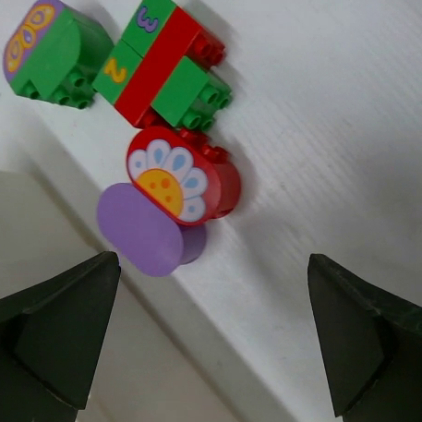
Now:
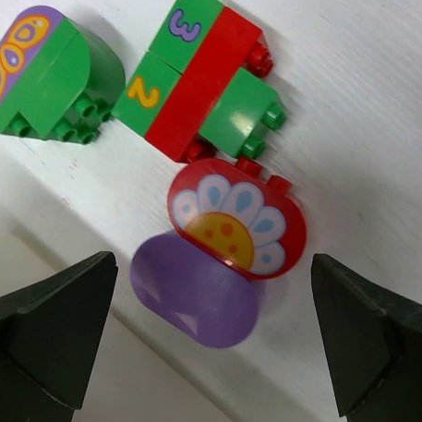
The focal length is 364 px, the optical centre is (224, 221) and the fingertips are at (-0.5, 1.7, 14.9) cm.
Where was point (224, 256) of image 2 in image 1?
[162, 204]
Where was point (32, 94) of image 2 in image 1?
[39, 66]
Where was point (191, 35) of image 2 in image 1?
[151, 27]
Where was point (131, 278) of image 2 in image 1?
[98, 215]
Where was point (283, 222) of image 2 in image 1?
[206, 181]
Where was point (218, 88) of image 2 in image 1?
[167, 71]
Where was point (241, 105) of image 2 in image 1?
[182, 87]
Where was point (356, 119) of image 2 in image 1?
[286, 105]
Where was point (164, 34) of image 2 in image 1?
[133, 25]
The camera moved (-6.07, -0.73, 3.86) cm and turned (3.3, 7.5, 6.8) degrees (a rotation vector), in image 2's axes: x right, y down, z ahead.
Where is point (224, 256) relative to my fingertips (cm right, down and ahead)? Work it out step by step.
Match in image 1: (162, 204)
Lens distortion: small
With the camera's turn undone = (162, 204) rotated by (-3.3, -7.5, -6.8) degrees = (111, 235)
Disparity in x = 111 - 224 = -113 px
Pixels from centre = 111 - 224 = -113 px
Depth = (focal length · move right - pixels from centre · move ahead) / disparity = (364 · (-6.07) - (-113) · 3.86) / (-113) = (-2209.48 - (-436.18)) / (-113) = -1773.3 / (-113) = 15.7 cm
Right of the camera = (x - centre x) · depth / focal length = (224 - 224) · 15.7 / 364 = 0.0 cm
Down from the camera = (y - centre y) · depth / focal length = (256 - 221) · 15.7 / 364 = 1.5 cm
From the fingertips = (right, down, depth) - fingertips = (0.0, 1.5, 15.7) - (-0.5, 1.7, 14.9) = (0.5, -0.2, 0.8) cm
Would closing now pinch that exact spot? maybe
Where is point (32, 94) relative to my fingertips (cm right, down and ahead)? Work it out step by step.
Match in image 1: (39, 66)
Lens distortion: small
With the camera's turn undone = (39, 66) rotated by (-3.3, -7.5, -6.8) degrees = (-38, 106)
Disparity in x = -38 - 32 = -70 px
Pixels from centre = -38 - 224 = -262 px
Depth = (focal length · move right - pixels from centre · move ahead) / disparity = (364 · (-6.07) - (-262) · 3.86) / (-70) = (-2209.48 - (-1011.32)) / (-70) = -1198.16 / (-70) = 17.1 cm
Right of the camera = (x - centre x) · depth / focal length = (32 - 224) · 17.1 / 364 = -9.0 cm
Down from the camera = (y - centre y) · depth / focal length = (94 - 221) · 17.1 / 364 = -6.0 cm
From the fingertips = (right, down, depth) - fingertips = (-9.0, -6.0, 17.1) - (-0.5, 1.7, 14.9) = (-8.5, -7.7, 2.2) cm
Would closing now pinch that exact spot? no
